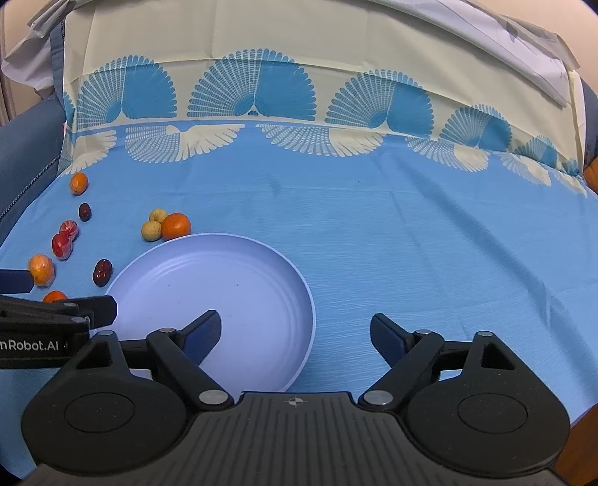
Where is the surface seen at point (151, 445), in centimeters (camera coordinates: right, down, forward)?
(-2.7, 3.7, 3.8)

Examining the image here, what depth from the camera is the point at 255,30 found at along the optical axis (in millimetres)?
449

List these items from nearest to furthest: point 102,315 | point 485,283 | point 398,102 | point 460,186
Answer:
point 102,315, point 485,283, point 460,186, point 398,102

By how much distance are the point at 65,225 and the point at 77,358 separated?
354mm

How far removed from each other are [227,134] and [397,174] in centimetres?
34.4

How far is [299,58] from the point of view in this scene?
0.497 meters

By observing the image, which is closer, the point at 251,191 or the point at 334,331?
the point at 334,331

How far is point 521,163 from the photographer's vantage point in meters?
0.600

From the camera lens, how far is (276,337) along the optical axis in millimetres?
236

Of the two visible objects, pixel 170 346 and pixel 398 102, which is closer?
pixel 170 346

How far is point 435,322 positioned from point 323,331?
0.383ft

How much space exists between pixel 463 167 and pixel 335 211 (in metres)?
0.375

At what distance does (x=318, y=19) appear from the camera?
446mm

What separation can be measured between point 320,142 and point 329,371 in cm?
44.8

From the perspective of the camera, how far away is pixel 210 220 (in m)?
0.354

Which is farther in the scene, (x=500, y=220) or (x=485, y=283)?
(x=500, y=220)

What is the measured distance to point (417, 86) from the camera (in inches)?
21.24

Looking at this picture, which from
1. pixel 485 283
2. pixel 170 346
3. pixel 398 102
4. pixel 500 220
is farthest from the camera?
pixel 398 102

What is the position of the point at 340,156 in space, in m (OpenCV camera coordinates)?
(0.080, -0.177, 0.498)

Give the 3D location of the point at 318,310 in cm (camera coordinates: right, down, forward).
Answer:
(2.1, 5.7, 26.3)

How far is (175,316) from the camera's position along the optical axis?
24.4 cm

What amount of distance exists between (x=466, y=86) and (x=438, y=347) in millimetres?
756

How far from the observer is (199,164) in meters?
0.455
